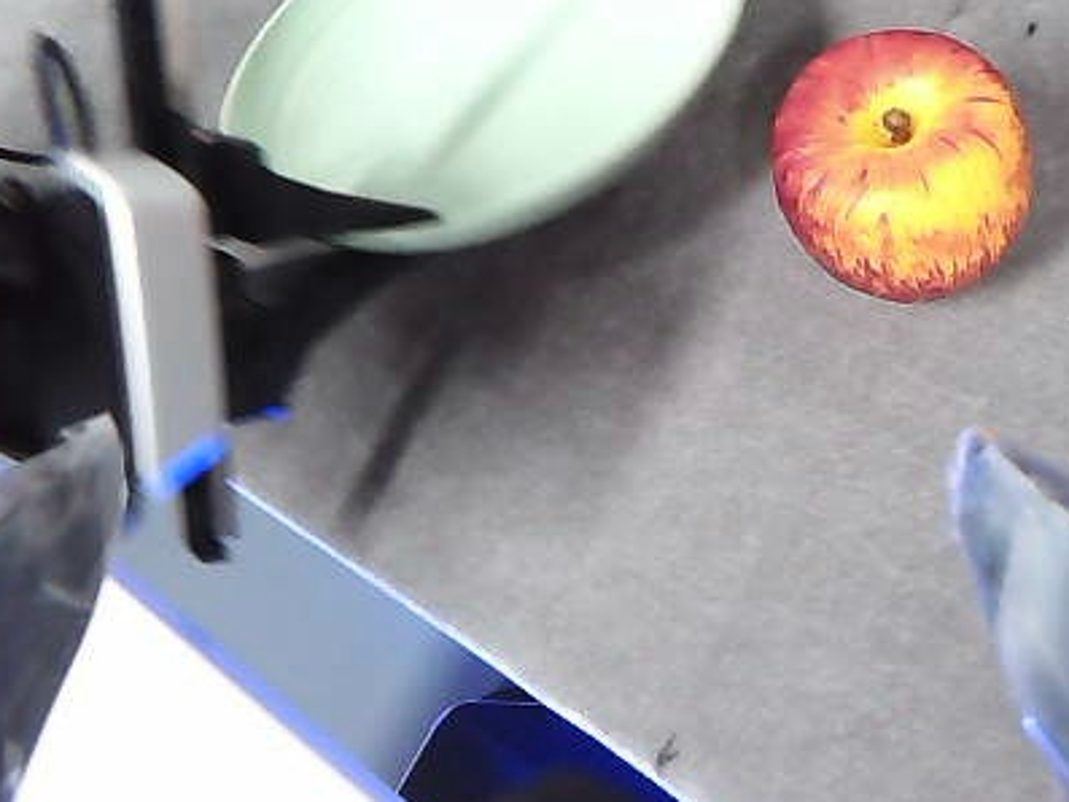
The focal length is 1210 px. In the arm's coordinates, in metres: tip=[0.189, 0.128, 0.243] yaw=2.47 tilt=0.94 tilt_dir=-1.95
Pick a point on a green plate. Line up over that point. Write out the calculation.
Green plate: at (502, 47)
Going straight down, the gripper lands at: (857, 739)
Offset right in the image ≈ -0.097 m
Offset up in the image ≈ 0.238 m
Image right, in the arm's axes = (cos(yaw), sin(yaw)) = (cos(2.47), sin(2.47)) = (-0.783, 0.622)
Image up, in the arm's axes = (-sin(yaw), cos(yaw)) = (-0.622, -0.783)
Move = offset right × image right + offset up × image up = -0.097 × (-0.783, 0.622) + 0.238 × (-0.622, -0.783) = (-0.072, -0.247) m
Goal = tip + move = (0.189, 0.128) + (-0.072, -0.247) = (0.117, -0.119) m
Distance to move = √((-0.072)² + (-0.247)²) = 0.257 m
Lined up before moving (within 0.02 m)? 0.257 ≥ 0.02, so no
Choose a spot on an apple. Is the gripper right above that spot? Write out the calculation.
Apple: at (903, 160)
Going straight down, the gripper lands at: (857, 739)
Offset right in the image ≈ 0.038 m
Offset up in the image ≈ 0.131 m
Image right, in the arm's axes = (cos(yaw), sin(yaw)) = (cos(2.47), sin(2.47)) = (-0.783, 0.622)
Image up, in the arm's axes = (-sin(yaw), cos(yaw)) = (-0.622, -0.783)
Move = offset right × image right + offset up × image up = 0.038 × (-0.783, 0.622) + 0.131 × (-0.622, -0.783) = (-0.111, -0.079) m
Goal = tip + move = (0.189, 0.128) + (-0.111, -0.079) = (0.078, 0.049) m
Distance to move = √((-0.111)² + (-0.079)²) = 0.136 m
Lined up (within 0.02 m)? 0.136 ≥ 0.02, so no
